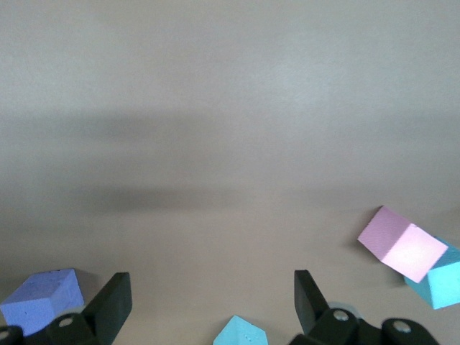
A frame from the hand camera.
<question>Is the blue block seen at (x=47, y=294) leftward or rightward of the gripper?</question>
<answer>From what I can see, left.</answer>
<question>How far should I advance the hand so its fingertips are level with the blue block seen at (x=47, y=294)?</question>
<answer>Something like 156 millimetres.</answer>
